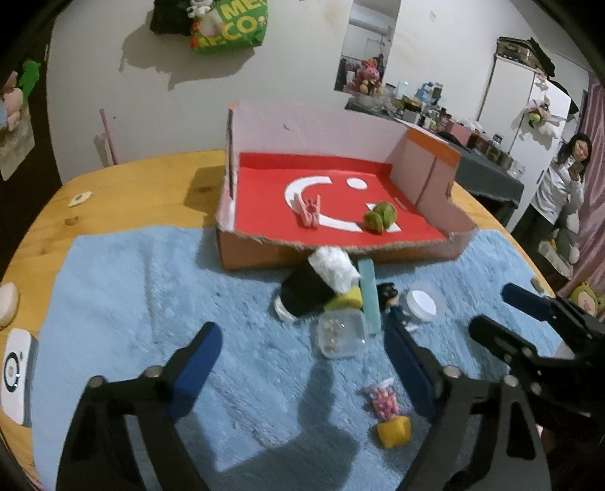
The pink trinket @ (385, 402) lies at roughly 0.121 meters from the camera.
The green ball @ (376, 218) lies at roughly 0.242 meters from the camera.
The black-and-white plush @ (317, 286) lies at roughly 0.151 meters from the camera.
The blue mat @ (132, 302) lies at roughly 0.152 meters from the camera.
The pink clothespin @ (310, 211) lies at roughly 0.257 meters from the camera.
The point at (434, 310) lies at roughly 0.193 meters from the camera.
